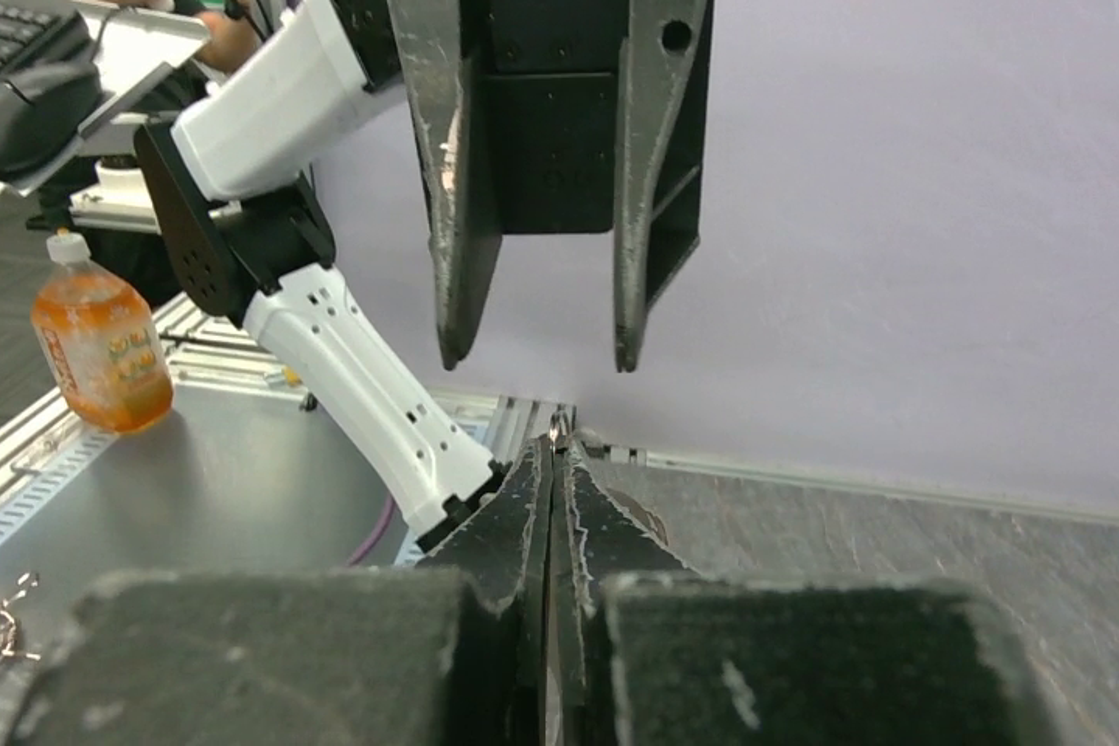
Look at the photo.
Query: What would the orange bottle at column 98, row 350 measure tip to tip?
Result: Around 20.6 cm
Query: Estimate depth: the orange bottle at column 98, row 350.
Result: Around 63.6 cm
